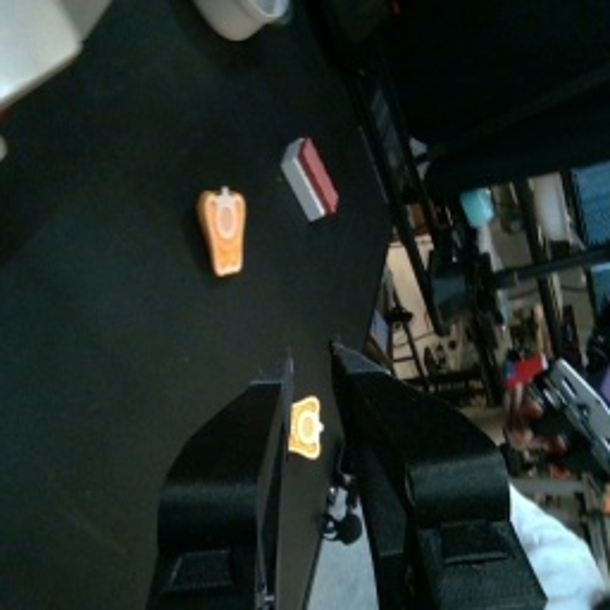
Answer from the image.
Who's farther from the camera here, the surface at <39, 368> or the surface at <182, 380>?
the surface at <182, 380>
Report the depth value at the surface at <77, 573>. Report lengths in cm. Round it. Say it as you would aloud.
twenty-two centimetres
What's the distance to the surface at <220, 299> from the camera position, in cm? Round it. Say it as you would aloud.
thirty-three centimetres
The surface at <330, 565> — depth, in cm? Round it. Say it as you would aloud.
forty centimetres
